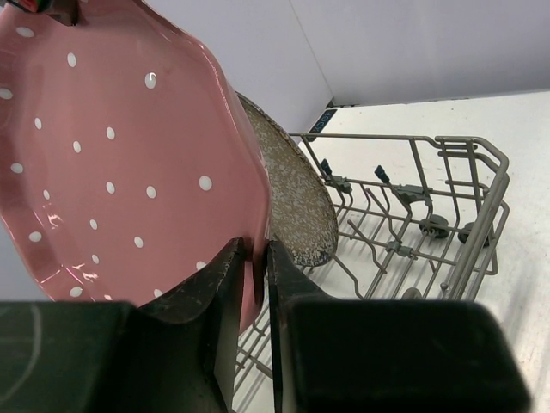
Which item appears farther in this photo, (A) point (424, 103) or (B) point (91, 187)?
(A) point (424, 103)

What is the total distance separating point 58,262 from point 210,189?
0.446 ft

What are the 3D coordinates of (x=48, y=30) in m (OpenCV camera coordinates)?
(-0.104, -0.085, 0.158)

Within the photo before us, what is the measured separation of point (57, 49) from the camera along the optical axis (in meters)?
0.162

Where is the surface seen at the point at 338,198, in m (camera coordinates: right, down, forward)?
(0.109, -0.018, 0.527)

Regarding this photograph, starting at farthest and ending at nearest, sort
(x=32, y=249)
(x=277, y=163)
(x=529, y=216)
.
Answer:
(x=529, y=216) > (x=277, y=163) > (x=32, y=249)

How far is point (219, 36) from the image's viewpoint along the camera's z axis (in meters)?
0.584

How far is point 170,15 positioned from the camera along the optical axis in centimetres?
52.3

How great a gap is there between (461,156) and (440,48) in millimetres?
365

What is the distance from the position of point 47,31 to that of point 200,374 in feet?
0.579

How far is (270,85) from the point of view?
67.6cm

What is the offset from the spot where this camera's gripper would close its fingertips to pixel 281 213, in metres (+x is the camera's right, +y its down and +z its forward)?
(0.021, -0.012, 0.264)

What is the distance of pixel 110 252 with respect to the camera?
0.195 m

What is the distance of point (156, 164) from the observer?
0.517 ft

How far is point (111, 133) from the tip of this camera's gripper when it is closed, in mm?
91

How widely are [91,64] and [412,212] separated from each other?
404 millimetres

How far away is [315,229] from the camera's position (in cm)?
38.2

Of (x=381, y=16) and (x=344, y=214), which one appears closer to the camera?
(x=344, y=214)

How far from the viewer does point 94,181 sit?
0.181 m

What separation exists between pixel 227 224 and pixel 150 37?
84mm

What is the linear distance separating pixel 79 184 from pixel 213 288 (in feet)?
0.455

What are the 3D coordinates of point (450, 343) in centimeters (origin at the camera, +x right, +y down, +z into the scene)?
(1.7, 1.3, 3.1)

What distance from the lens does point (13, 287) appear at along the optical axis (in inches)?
17.09

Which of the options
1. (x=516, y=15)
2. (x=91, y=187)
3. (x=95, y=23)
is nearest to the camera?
(x=95, y=23)

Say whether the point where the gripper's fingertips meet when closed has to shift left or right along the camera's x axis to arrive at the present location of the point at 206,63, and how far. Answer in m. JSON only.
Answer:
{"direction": "left", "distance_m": 0.018}

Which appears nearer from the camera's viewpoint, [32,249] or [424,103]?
[32,249]

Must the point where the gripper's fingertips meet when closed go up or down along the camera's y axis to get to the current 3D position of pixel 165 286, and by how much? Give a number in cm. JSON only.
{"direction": "down", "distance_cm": 2.5}
